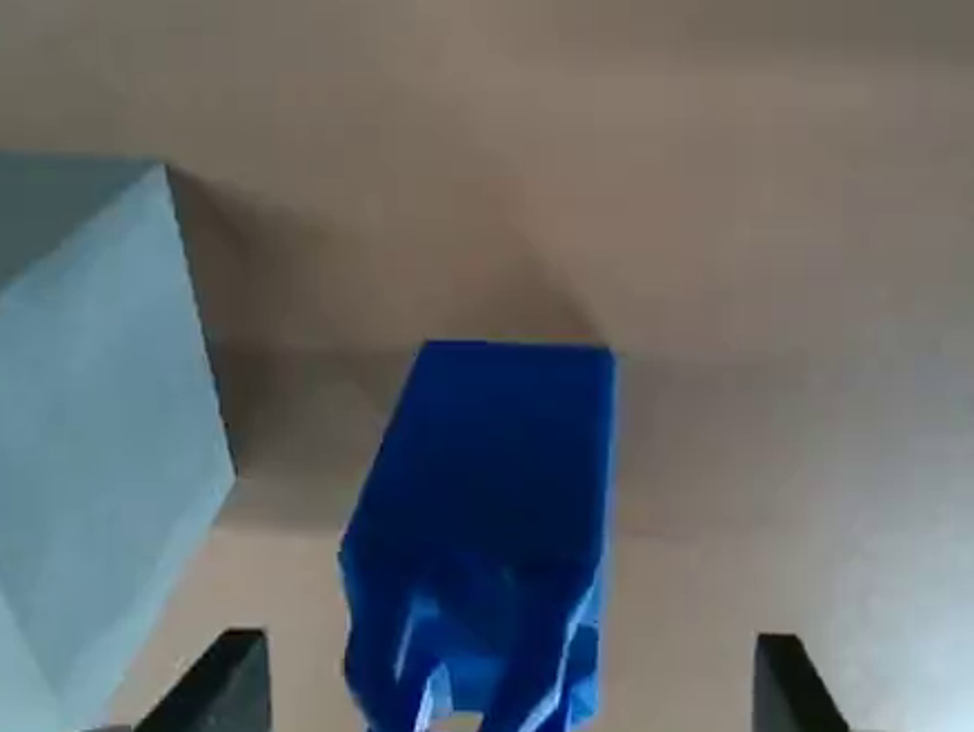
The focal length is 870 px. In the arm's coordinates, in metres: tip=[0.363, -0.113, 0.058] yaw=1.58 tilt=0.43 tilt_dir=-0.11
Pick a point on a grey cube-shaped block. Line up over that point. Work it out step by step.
Grey cube-shaped block: pixel (41, 466)
Going straight down, the gripper lands at: (516, 648)
Offset right in the image: about -0.083 m
Offset up in the image: about 0.034 m
Image right, in the arm's axes = (cos(yaw), sin(yaw)) = (cos(1.58), sin(1.58)) = (-0.009, 1.000)
Image up, in the arm's axes = (-sin(yaw), cos(yaw)) = (-1.000, -0.009)
Move = offset right * image right + offset up * image up = -0.083 * (-0.009, 1.000) + 0.034 * (-1.000, -0.009) = (-0.033, -0.083) m
New position = tip + move = (0.363, -0.113) + (-0.033, -0.083) = (0.330, -0.196) m
Length of the move = sqrt((-0.033)^2 + (-0.083)^2) = 0.089 m
Lined up before moving (within 0.02 m)? 0.089 >= 0.02, so no
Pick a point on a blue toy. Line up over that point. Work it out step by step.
Blue toy: pixel (476, 539)
Going straight down, the gripper lands at: (516, 648)
Offset right in the image: about -0.006 m
Offset up in the image: about 0.024 m
Image right, in the arm's axes = (cos(yaw), sin(yaw)) = (cos(1.58), sin(1.58)) = (-0.009, 1.000)
Image up, in the arm's axes = (-sin(yaw), cos(yaw)) = (-1.000, -0.009)
Move = offset right * image right + offset up * image up = -0.006 * (-0.009, 1.000) + 0.024 * (-1.000, -0.009) = (-0.024, -0.006) m
New position = tip + move = (0.363, -0.113) + (-0.024, -0.006) = (0.339, -0.119) m
Length of the move = sqrt((-0.024)^2 + (-0.006)^2) = 0.025 m
Lined up before moving (within 0.02 m)? 0.025 >= 0.02, so no
